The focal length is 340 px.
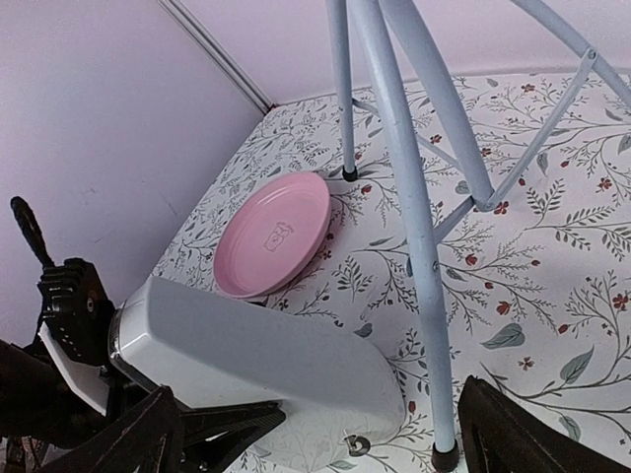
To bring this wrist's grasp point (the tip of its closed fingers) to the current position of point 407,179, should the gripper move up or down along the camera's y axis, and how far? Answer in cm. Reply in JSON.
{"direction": "up", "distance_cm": 7.5}

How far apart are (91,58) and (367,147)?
0.623 m

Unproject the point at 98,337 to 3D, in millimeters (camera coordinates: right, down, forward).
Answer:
(-108, 51, 137)

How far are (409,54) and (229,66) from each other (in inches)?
28.26

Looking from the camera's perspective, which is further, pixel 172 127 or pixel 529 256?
pixel 172 127

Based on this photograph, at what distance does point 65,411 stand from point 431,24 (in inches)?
23.85

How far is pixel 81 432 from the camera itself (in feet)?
0.541

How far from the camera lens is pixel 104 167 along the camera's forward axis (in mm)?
621

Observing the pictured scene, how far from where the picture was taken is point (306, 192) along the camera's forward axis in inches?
18.34

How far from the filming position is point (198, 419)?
15.3 cm

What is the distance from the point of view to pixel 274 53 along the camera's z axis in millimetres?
652

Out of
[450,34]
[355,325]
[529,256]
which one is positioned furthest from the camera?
[450,34]

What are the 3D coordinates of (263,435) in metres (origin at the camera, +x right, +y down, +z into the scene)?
(-0.031, 0.116, 0.170)

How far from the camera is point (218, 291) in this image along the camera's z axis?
47.1cm

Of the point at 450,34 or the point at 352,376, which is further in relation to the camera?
the point at 450,34

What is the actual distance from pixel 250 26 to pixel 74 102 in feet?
1.348

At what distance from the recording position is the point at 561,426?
15.7 cm

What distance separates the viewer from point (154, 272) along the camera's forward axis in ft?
2.144

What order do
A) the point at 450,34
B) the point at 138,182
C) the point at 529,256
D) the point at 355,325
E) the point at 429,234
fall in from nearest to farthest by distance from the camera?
1. the point at 429,234
2. the point at 529,256
3. the point at 355,325
4. the point at 450,34
5. the point at 138,182

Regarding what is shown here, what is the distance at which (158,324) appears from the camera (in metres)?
0.135

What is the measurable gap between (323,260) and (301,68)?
47.0 cm

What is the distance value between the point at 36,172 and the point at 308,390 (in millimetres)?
701

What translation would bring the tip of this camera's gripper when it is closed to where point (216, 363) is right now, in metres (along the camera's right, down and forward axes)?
(-0.048, 0.007, 0.051)

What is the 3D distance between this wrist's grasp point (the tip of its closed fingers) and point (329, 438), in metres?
0.135

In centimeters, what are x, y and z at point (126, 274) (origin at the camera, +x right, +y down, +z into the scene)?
(-44.1, 9.2, 69.2)

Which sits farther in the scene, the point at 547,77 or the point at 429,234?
the point at 547,77

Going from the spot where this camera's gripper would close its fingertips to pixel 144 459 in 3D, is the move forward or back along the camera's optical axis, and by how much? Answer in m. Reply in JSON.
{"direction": "back", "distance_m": 0.019}
